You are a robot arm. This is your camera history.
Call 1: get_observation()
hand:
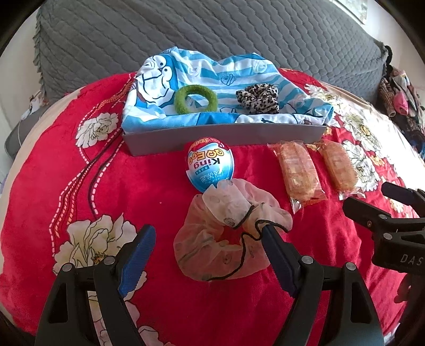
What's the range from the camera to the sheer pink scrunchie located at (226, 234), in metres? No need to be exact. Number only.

0.13

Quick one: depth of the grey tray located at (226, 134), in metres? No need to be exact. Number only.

0.20

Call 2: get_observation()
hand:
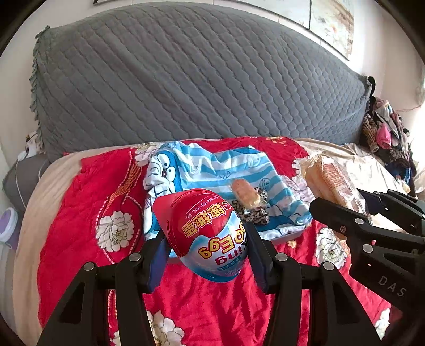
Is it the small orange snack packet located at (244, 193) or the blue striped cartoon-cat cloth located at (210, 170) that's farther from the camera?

blue striped cartoon-cat cloth

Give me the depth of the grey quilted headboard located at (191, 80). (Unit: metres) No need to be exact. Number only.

0.50

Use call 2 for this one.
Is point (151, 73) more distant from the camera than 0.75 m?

no

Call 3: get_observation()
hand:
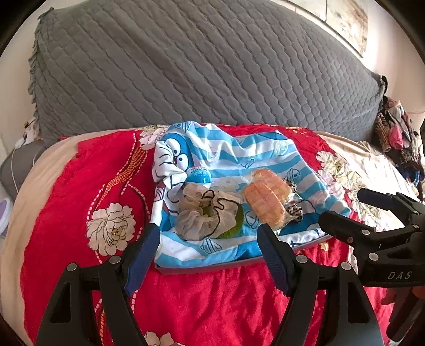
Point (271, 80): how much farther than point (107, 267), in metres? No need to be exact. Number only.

0.43

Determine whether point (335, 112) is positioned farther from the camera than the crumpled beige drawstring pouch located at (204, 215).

yes

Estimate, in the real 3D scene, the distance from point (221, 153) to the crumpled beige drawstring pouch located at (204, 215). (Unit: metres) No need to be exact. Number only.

0.16

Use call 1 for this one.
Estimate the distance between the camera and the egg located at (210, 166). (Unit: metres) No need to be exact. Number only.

0.16

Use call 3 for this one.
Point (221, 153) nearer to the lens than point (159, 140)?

no

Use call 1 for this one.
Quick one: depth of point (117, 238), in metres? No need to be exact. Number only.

0.15

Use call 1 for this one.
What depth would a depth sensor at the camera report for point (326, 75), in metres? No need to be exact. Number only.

0.55

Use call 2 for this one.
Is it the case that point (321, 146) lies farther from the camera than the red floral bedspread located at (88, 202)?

yes

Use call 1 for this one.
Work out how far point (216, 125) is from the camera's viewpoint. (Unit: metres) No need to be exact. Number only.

0.19

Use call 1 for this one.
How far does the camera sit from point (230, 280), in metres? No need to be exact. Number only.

0.12

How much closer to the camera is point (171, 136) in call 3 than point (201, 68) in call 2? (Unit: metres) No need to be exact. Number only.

0.20

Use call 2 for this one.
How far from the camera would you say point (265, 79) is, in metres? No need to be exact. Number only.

0.55

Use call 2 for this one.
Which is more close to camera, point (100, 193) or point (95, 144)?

point (100, 193)

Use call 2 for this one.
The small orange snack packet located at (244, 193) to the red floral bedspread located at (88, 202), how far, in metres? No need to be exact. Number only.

0.36

